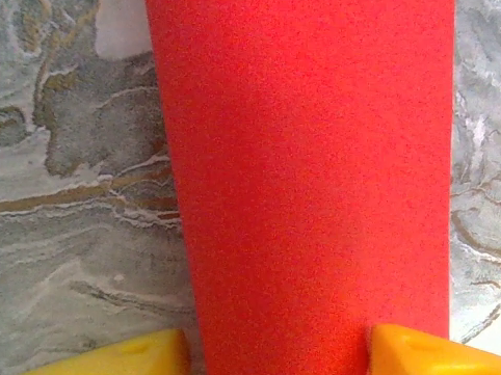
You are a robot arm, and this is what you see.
How far in front of the end effector tip, along its axis, is the strip near (x=305, y=153)? In mm, please. A rough figure will do. Just the number.
11
The gripper should point straight at the strip near (x=305, y=153). How far must it move in each in-plane direction? In mm, please. A rough figure will do.
right by 6 / up by 43
